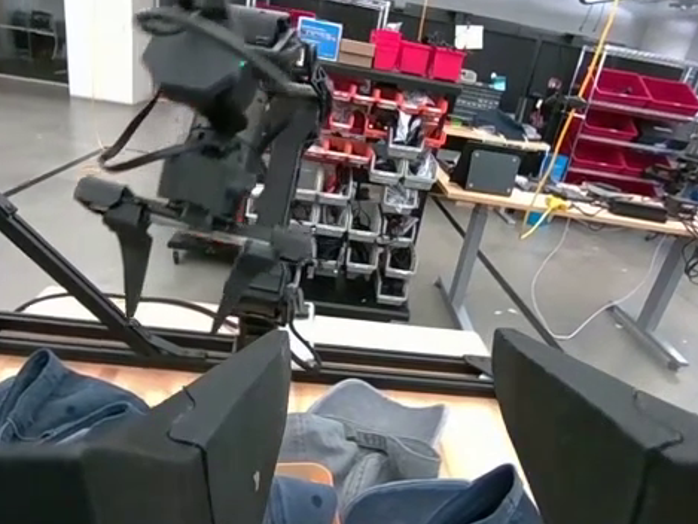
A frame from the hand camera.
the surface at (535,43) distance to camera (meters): 4.5
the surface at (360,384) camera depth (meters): 0.6
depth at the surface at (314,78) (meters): 0.6
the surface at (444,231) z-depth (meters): 4.0
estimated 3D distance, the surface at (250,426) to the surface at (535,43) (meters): 5.2
